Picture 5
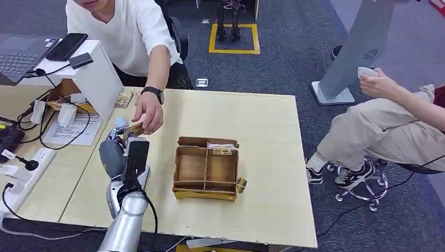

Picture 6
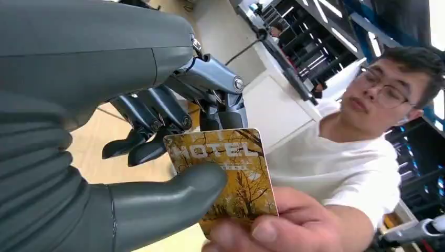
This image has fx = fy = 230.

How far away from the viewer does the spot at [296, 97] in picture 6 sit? 699 millimetres
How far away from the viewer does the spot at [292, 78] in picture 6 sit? 654 millimetres
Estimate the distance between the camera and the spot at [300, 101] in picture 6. 713 millimetres
